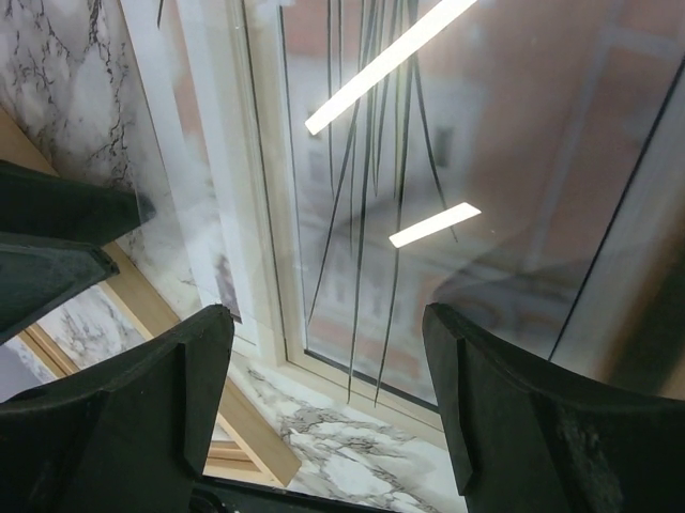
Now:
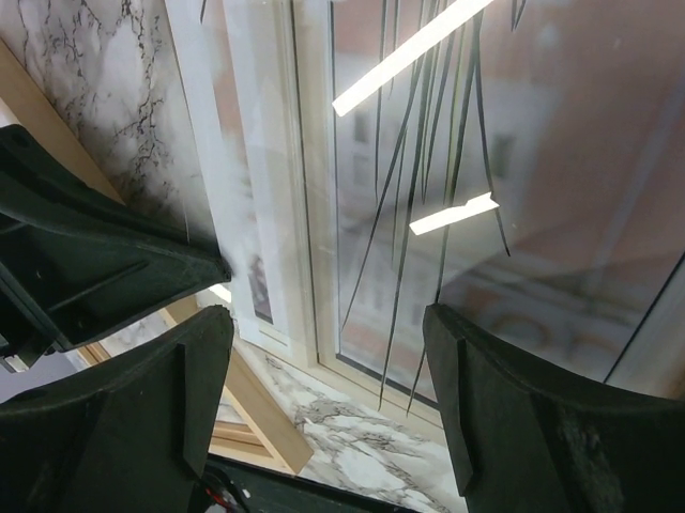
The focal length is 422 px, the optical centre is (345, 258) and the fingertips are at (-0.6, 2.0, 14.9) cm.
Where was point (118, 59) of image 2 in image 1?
[88, 85]
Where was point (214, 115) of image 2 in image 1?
[176, 121]
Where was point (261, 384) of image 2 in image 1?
[245, 397]
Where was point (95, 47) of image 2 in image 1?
[65, 74]
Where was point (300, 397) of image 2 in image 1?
[284, 407]
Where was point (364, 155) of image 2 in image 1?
[319, 152]
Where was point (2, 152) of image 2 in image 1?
out of view
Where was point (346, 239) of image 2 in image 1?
[306, 234]
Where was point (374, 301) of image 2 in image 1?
[336, 294]
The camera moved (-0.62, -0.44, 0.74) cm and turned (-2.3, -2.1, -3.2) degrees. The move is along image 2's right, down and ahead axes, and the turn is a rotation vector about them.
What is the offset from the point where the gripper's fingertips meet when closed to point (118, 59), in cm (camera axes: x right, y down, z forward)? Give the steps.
In image 1: (88, 85)
Lens distortion: small
With the camera's turn undone = (88, 85) rotated by (2.3, 2.1, 3.2) degrees = (115, 55)
Shift in y = 55 - 59 = -4 px, too small to triangulate
Depth by eye ≈ 18.3 cm
Right of the camera ≈ -10.0 cm
Down from the camera ≈ -8.8 cm
From the fingertips = (right, down, depth) - fingertips = (-10.0, -8.8, 18.3) - (-0.6, 2.0, 14.9) = (-9.4, -10.8, 3.4) cm
If I closed now, would that point be between the fingertips? no
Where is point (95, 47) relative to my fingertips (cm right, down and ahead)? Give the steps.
In image 1: (65, 74)
Lens distortion: small
With the camera's turn undone = (65, 74) rotated by (2.3, 2.1, 3.2) degrees = (93, 43)
Shift in y = 43 - 47 = -4 px, too small to triangulate
Depth by eye ≈ 18.8 cm
Right of the camera ≈ -11.3 cm
Down from the camera ≈ -9.6 cm
From the fingertips = (right, down, depth) - fingertips = (-11.3, -9.6, 18.8) - (-0.6, 2.0, 14.9) = (-10.7, -11.6, 3.9) cm
If I closed now, would that point be between the fingertips? no
